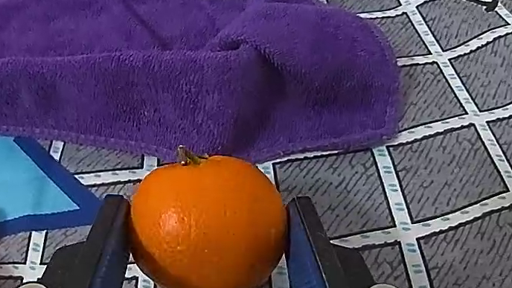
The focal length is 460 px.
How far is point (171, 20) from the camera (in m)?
0.234
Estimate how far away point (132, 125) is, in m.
0.174
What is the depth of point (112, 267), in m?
0.091
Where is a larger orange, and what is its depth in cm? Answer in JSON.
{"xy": [208, 217], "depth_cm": 9.7}
